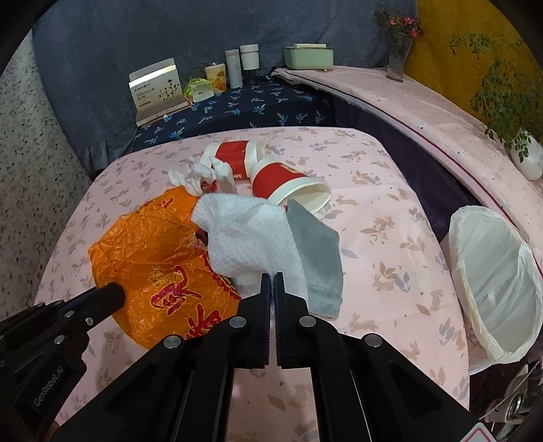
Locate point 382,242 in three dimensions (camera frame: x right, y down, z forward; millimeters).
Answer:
(125, 16, 216)

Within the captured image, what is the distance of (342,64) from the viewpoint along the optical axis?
0.813 metres

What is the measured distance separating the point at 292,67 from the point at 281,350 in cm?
94.8

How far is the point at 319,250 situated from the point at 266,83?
90.1 centimetres

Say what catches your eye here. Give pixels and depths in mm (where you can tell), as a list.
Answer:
- grey cloth [319, 252]: 181 mm
- lined bin [492, 282]
- knotted white tissue [203, 174]: 189 mm
- white paper towel [251, 238]: 133 mm

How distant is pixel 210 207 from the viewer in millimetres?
157

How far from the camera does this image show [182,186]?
219 millimetres

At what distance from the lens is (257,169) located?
10.22 inches

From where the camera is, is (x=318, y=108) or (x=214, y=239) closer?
(x=214, y=239)

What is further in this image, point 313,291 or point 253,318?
point 313,291

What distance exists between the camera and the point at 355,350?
0.215 feet

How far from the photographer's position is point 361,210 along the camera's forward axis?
247 millimetres

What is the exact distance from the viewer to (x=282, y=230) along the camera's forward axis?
13.9cm

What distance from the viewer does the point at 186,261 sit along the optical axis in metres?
0.140

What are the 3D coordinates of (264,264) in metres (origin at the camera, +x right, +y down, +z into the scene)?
(-0.005, 0.021, 0.128)

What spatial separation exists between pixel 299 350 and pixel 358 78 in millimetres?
924

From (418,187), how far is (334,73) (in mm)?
554

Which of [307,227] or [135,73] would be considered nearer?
[307,227]
